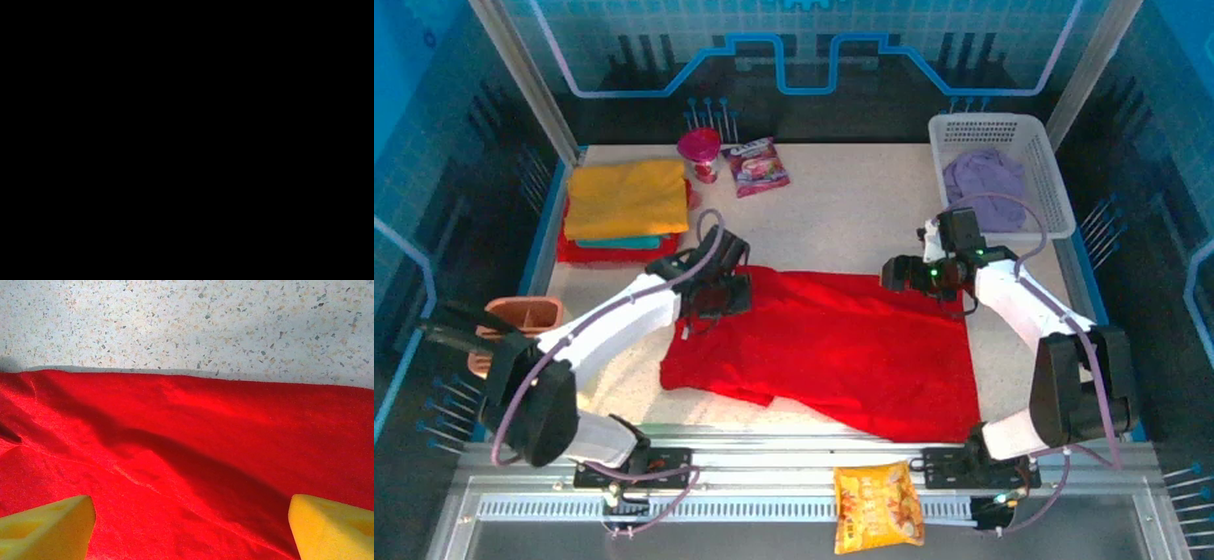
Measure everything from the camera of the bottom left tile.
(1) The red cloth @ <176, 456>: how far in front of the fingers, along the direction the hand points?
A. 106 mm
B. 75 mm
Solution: B
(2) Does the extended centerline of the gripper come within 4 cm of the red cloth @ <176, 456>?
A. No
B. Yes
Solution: B
